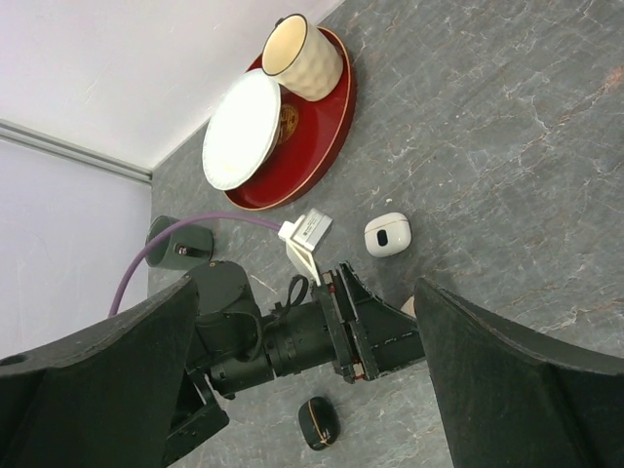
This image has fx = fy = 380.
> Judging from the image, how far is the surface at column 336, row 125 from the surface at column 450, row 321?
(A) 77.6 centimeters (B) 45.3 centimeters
(B)
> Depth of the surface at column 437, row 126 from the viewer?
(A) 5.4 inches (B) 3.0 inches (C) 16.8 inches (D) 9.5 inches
(C)
